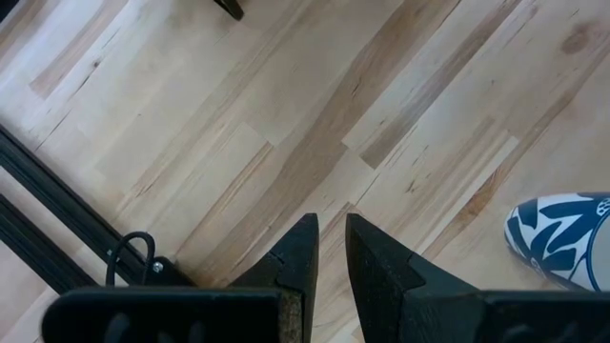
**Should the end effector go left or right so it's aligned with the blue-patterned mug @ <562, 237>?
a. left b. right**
b.

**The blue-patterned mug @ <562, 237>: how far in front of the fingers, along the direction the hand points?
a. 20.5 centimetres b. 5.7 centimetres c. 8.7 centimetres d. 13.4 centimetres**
c.

